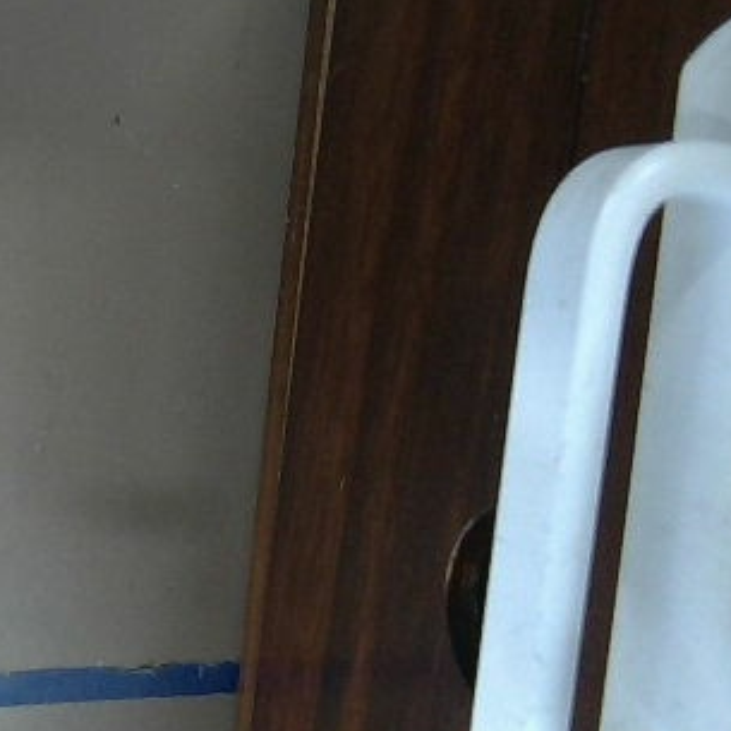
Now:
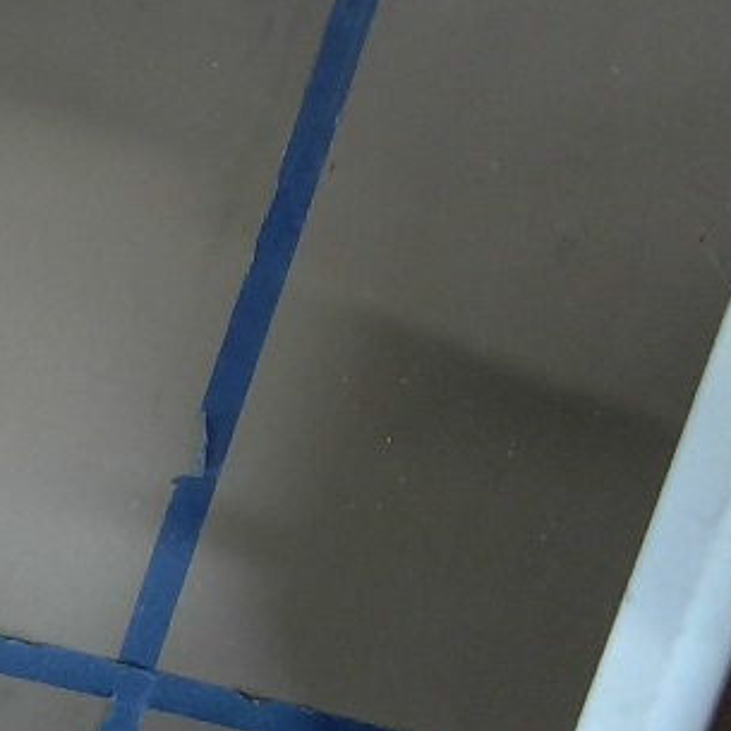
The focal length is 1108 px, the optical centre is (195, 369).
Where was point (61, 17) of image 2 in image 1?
out of view
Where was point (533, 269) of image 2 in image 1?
out of view
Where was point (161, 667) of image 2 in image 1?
out of view
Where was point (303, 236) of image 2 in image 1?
out of view
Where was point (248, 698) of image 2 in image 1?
out of view
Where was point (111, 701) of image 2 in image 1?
out of view
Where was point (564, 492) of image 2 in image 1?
[45, 401]
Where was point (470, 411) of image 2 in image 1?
out of view
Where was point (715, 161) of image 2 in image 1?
[107, 44]
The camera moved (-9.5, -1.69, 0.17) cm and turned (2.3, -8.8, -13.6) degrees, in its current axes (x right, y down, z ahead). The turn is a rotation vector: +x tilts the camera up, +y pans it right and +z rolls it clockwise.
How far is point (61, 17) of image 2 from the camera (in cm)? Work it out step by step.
Match in image 1: out of view, so can't triangulate
Depth by eye ~ 25.1 cm
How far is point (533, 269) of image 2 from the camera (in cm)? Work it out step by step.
Match in image 1: out of view, so can't triangulate
Depth by eye ~ 28.2 cm
